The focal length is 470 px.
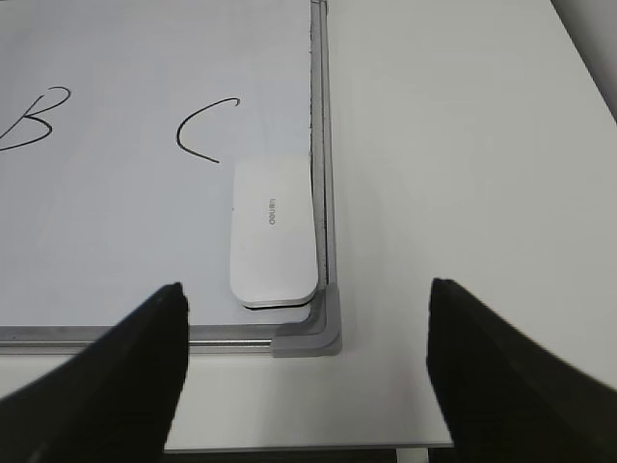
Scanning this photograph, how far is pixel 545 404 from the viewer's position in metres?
0.069

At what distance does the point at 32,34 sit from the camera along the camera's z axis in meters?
0.536

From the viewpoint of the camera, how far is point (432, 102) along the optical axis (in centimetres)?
46.6

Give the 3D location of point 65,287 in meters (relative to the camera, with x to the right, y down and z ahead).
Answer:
(-0.183, 0.055, 0.355)

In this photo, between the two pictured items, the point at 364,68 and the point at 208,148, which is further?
the point at 364,68

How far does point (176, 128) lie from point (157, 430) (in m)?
0.380

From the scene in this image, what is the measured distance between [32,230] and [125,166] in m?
0.090

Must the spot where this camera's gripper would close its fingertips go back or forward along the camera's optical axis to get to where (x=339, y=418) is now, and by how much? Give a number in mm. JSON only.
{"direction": "forward", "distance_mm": 184}

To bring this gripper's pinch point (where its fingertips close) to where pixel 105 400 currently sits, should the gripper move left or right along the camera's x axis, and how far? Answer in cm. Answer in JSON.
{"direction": "left", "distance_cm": 3.0}

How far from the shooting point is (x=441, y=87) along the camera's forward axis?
47.8 centimetres

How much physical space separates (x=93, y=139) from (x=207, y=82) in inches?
4.85

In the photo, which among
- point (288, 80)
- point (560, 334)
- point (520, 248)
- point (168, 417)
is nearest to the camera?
point (168, 417)

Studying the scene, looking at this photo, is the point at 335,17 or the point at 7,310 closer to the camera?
the point at 7,310

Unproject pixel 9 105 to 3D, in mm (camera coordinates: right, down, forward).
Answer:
(-297, -107, 469)

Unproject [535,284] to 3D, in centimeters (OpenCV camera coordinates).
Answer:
(16.6, 5.2, 35.3)

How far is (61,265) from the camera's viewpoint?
1.200 feet

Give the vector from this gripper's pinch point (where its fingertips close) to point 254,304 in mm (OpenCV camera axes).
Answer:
(-37, 37, 207)

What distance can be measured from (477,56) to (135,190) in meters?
0.371

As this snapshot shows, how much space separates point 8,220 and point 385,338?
12.47 inches

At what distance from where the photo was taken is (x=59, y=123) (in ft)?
1.487

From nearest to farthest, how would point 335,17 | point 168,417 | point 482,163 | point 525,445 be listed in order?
point 525,445 < point 168,417 < point 482,163 < point 335,17

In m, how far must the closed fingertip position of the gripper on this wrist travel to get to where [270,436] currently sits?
0.214

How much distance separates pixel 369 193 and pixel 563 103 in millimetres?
219

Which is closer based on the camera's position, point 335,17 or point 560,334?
point 560,334

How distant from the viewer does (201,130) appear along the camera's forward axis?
0.442 meters

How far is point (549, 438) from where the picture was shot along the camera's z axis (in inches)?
2.61

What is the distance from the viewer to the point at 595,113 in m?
0.451
